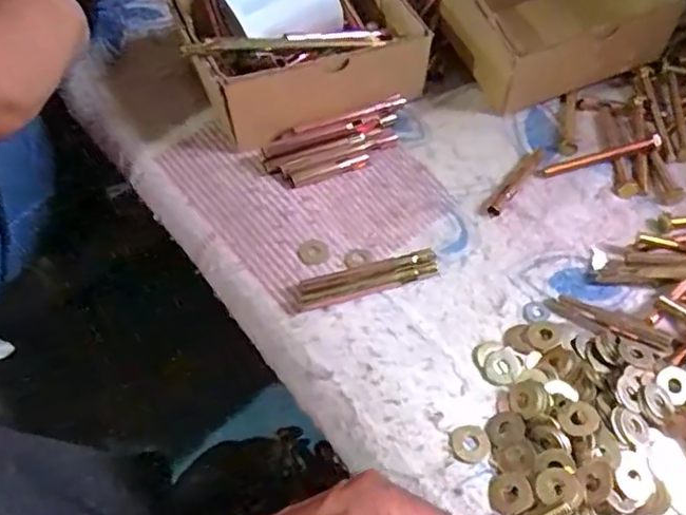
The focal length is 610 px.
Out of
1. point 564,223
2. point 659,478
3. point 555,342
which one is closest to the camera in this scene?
point 659,478

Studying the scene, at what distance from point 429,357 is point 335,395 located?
2.73 inches

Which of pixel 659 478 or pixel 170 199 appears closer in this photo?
pixel 659 478

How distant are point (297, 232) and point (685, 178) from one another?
1.123 ft

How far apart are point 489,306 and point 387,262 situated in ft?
0.271

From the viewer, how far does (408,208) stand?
497 mm

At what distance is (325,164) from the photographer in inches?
20.08

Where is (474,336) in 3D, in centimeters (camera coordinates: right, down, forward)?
(9.6, 5.7, 42.9)

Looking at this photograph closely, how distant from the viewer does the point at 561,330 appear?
0.425 m

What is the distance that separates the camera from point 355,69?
50.3cm

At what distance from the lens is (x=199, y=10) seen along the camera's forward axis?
534 mm

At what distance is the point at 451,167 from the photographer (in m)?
0.518

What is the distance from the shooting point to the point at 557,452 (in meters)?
0.358

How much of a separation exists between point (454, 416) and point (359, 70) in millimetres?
288

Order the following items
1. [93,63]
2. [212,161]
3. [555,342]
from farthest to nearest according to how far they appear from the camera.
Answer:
1. [93,63]
2. [212,161]
3. [555,342]

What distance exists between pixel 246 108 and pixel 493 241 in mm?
223

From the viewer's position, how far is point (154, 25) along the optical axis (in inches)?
23.68

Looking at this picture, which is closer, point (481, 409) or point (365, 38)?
point (481, 409)

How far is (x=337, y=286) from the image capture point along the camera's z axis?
44.9 centimetres

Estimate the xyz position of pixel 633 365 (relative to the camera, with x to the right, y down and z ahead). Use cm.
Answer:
(19.9, 7.4, 39.2)

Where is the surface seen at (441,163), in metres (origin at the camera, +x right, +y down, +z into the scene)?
(0.086, -0.081, 0.519)

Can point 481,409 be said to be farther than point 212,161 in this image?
No
